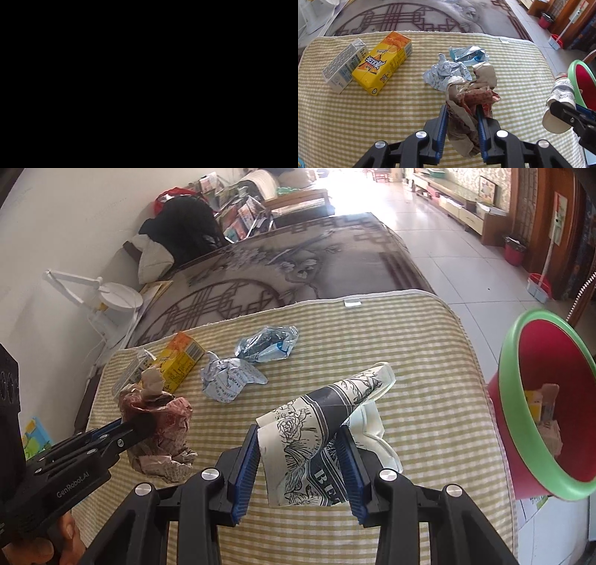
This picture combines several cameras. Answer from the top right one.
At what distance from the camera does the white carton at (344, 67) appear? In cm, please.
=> Roughly 18.4 centimeters.
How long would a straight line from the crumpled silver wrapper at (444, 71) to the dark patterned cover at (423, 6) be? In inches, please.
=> Roughly 11.2 inches.
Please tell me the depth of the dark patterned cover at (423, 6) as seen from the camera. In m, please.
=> Roughly 0.395 meters.
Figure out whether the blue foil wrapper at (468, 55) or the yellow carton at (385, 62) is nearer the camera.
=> The yellow carton.
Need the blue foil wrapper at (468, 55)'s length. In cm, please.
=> Roughly 7.9 centimeters.
